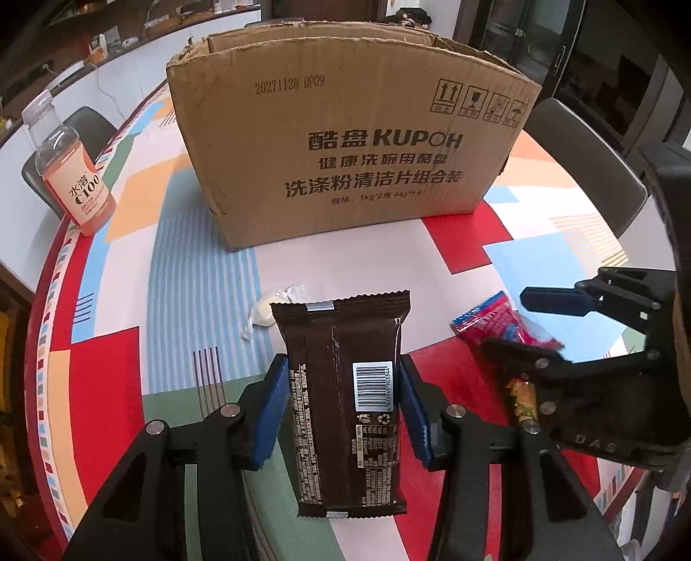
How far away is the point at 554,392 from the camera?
8.4 centimetres

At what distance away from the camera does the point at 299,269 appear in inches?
7.80

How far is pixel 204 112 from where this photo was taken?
9.4 cm

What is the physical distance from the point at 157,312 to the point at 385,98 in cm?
21.6

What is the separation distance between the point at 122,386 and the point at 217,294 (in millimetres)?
111

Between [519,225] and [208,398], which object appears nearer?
[208,398]

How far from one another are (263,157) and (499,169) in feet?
0.62

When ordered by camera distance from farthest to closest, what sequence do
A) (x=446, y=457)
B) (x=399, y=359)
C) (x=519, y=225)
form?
1. (x=519, y=225)
2. (x=399, y=359)
3. (x=446, y=457)

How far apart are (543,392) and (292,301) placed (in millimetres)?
162

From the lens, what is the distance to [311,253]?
0.20 meters

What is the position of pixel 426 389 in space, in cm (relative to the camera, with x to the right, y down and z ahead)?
(3.1, 3.5, 8.8)

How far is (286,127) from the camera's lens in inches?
4.66

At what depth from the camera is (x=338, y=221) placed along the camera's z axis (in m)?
0.20

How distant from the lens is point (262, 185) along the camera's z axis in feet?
0.49

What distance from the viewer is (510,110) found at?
0.406 ft

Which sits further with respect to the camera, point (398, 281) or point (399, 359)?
point (398, 281)

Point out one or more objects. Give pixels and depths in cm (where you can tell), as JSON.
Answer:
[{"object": "drink bottle", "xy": [73, 172]}, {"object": "dark brown snack pack", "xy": [345, 406], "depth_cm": 10.7}, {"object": "open cardboard box", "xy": [345, 143], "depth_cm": 13.7}, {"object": "small white wrapped candy", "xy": [267, 316]}]

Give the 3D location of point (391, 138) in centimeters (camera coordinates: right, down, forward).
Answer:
(3.0, -9.5, 14.0)
